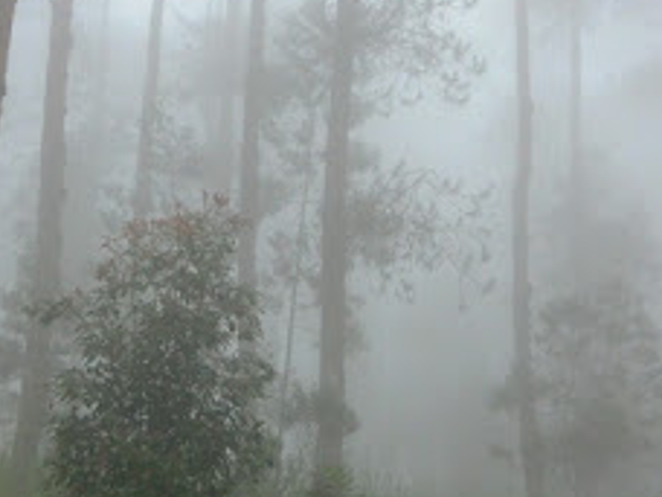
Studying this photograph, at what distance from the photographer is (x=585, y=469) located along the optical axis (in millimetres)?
25642

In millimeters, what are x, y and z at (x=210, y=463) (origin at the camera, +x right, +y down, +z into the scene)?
(-954, 1760, 9478)

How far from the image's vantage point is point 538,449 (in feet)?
74.5

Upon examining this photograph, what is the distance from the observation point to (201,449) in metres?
9.45

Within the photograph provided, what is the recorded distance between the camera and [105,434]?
951 centimetres

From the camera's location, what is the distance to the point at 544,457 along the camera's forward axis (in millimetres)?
25709

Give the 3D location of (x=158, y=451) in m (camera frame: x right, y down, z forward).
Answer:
(-1.35, 1.63, 9.35)

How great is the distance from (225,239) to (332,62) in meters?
13.0

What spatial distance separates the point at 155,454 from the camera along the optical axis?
930 centimetres

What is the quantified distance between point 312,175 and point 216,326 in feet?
63.4

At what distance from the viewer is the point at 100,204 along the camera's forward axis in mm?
42302

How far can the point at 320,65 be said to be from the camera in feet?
82.9

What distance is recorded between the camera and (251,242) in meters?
21.2

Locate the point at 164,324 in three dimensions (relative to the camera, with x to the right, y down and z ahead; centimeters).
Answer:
(-137, 63, 979)
